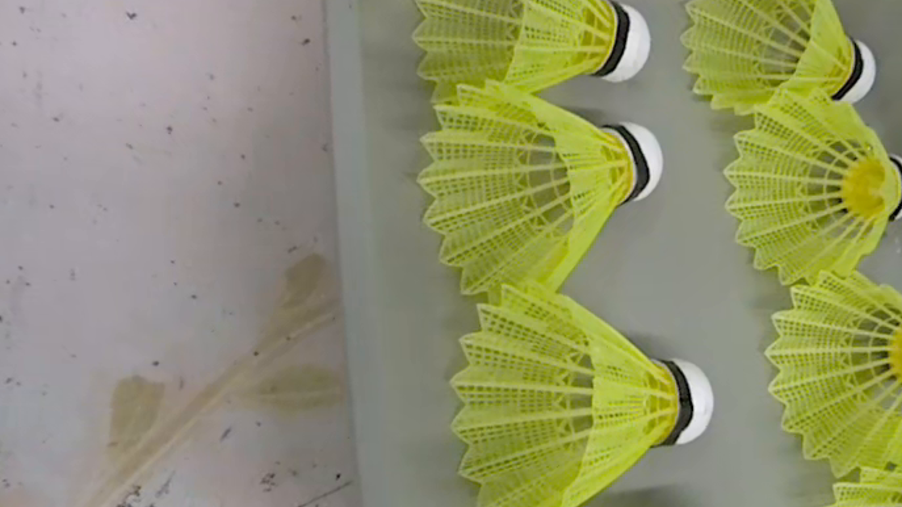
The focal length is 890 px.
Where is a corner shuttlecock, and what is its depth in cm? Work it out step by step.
Position in the image: (817, 183)
Edges: (746, 129), (869, 250)
Size in the image = sqrt((869 - 746)^2 + (250 - 129)^2) = 173 px
Physical size: about 6.2 cm
Distance = focal length * physical size / size in the image = 890 * 6.2 / 173 = 31.9 cm
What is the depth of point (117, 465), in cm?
22.9
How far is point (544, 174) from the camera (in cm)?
25.2
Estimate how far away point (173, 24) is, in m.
0.27
